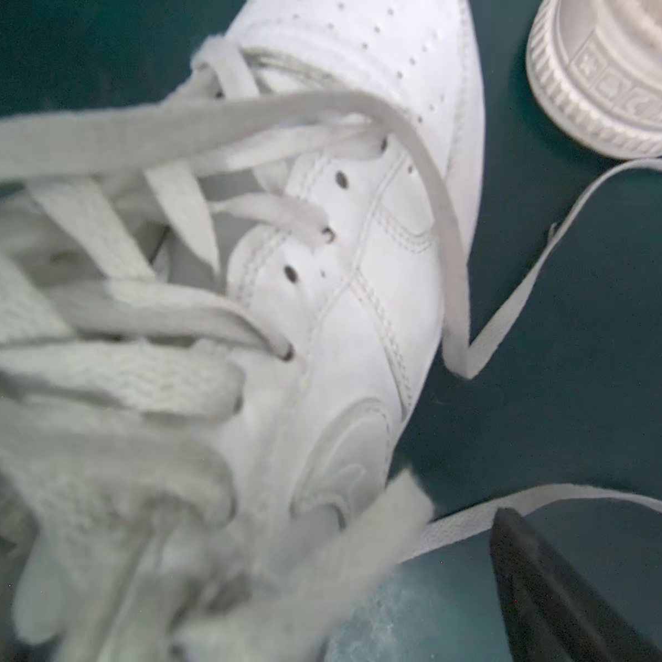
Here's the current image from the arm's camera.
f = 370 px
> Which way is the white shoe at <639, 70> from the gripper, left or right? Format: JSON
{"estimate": "right"}
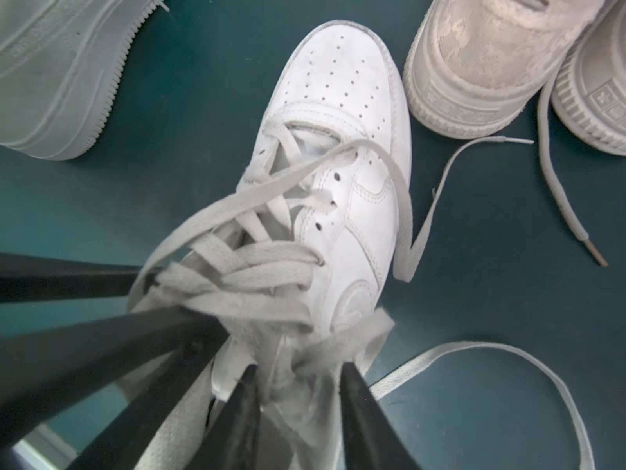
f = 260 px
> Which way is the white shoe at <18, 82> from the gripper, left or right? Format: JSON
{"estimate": "left"}
